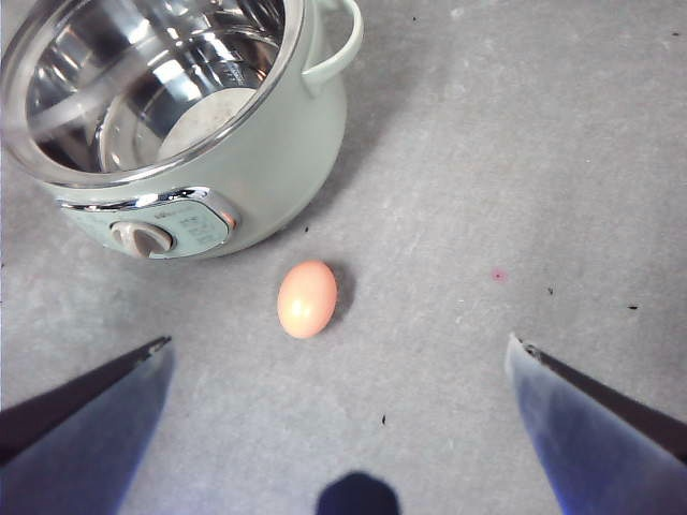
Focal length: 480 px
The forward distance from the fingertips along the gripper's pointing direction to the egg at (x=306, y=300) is 0.192m.
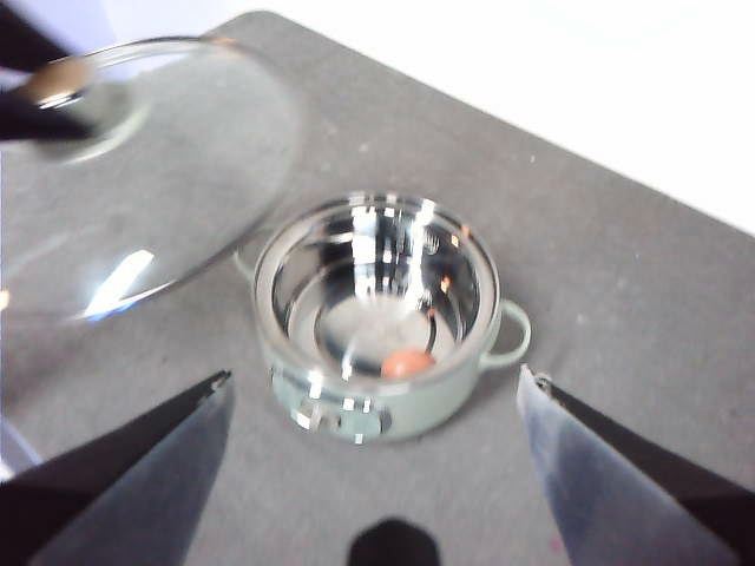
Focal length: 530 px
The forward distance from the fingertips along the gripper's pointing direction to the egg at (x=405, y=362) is 0.349m.
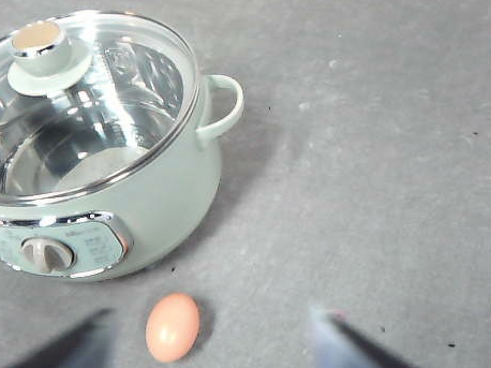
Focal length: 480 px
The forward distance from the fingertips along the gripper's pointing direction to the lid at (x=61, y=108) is 0.383m.
